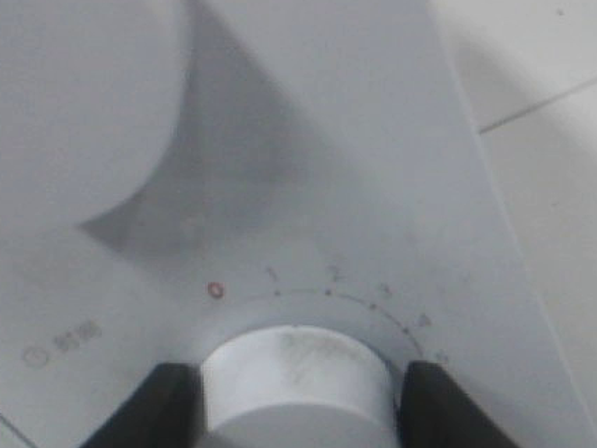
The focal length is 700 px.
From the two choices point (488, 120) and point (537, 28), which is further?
point (537, 28)

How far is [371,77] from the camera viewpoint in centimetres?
9.5

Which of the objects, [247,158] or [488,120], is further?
[488,120]

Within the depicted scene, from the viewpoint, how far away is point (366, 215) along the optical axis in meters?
0.105

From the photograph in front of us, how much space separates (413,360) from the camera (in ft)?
0.391

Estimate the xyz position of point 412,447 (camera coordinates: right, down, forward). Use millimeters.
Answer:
(17, 34, 105)

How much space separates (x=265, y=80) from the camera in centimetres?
9.4

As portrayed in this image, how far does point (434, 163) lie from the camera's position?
0.102 metres

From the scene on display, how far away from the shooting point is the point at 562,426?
132 mm

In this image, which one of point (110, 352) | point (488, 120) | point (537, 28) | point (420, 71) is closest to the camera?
point (420, 71)

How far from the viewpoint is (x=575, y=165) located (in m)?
0.332

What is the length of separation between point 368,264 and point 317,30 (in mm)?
37

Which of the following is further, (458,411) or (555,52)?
(555,52)

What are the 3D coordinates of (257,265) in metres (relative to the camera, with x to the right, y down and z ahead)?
(-0.006, 0.007, 0.109)

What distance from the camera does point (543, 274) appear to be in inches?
11.12

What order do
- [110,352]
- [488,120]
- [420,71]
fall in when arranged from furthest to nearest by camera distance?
1. [488,120]
2. [110,352]
3. [420,71]

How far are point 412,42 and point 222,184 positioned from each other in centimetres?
3.3

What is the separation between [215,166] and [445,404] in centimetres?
4.8

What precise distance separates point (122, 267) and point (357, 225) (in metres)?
0.037

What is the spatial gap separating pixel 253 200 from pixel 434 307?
0.117 feet

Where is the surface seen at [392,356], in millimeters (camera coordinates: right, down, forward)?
(16, 22, 115)

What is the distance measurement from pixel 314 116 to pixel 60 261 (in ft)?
0.148

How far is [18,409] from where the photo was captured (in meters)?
0.121
